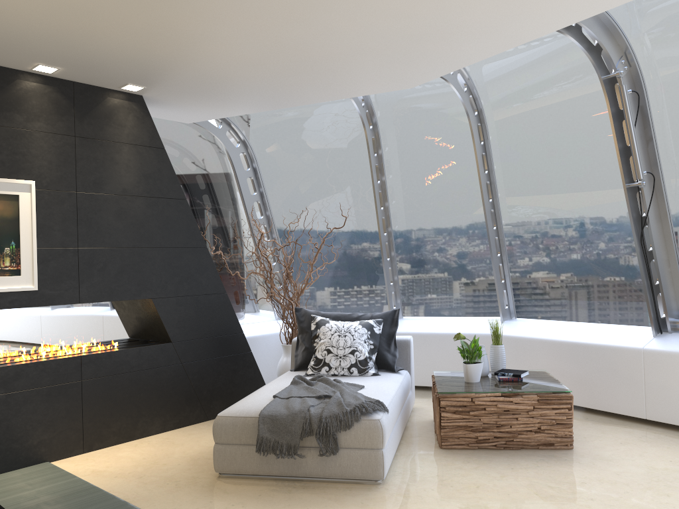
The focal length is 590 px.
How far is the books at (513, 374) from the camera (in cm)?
472.6
